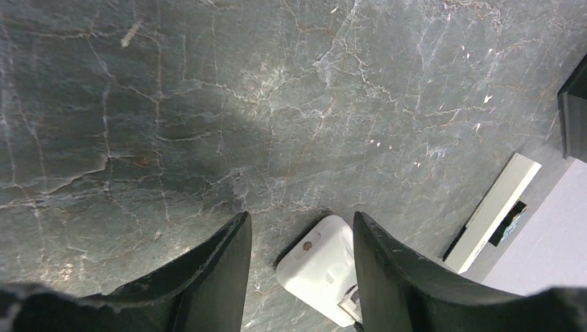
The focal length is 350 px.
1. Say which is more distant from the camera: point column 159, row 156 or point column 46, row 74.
Farther: point column 159, row 156
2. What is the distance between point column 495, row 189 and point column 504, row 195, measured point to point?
Roughly 0.011 metres in a straight line.
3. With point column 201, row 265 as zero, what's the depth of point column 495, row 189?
It's 0.289 metres farther away.
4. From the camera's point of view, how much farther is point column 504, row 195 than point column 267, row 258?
Estimated 0.186 metres.
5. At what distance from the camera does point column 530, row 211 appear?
Approximately 0.660 metres.
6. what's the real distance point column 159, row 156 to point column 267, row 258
Around 0.092 metres, point to point.
